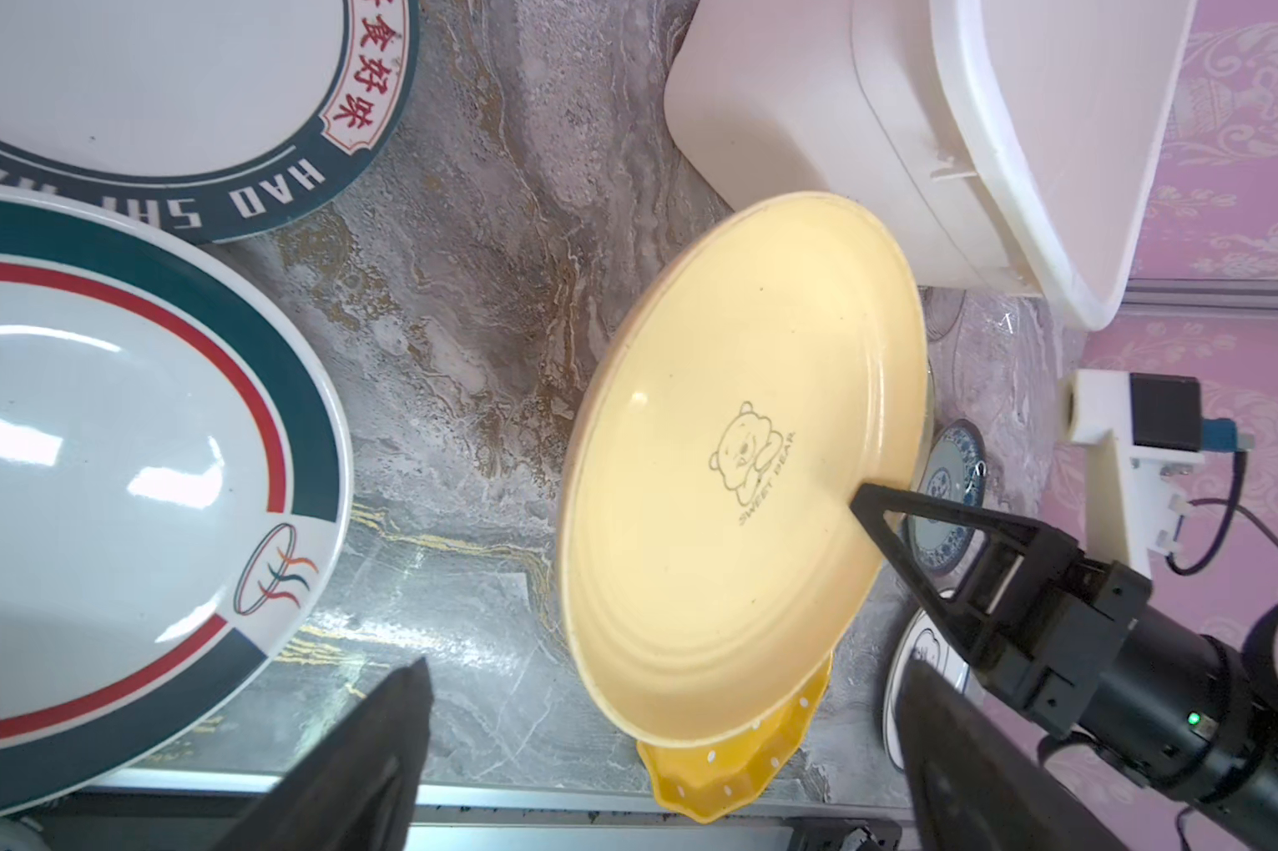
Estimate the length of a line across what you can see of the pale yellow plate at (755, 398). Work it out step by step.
Actual span ≈ 18.8 cm
Opposite edges: (635, 736), (840, 198)
Span in the image = √((840 - 635)² + (736 - 198)²) = 576 px
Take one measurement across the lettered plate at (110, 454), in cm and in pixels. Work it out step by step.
Actual span ≈ 17.3 cm
Opposite edges: (109, 216), (109, 769)
Span in the image = 769 - 216 = 553 px
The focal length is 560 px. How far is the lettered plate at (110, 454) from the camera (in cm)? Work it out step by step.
Depth = focal length × actual span / span in the image = 560 × 17.3 / 553 = 17.5 cm
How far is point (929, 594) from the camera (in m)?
0.26
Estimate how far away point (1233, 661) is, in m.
0.21
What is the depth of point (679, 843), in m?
0.40
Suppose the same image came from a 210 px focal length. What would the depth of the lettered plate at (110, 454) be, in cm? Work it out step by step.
Depth = focal length × actual span / span in the image = 210 × 17.3 / 553 = 6.6 cm
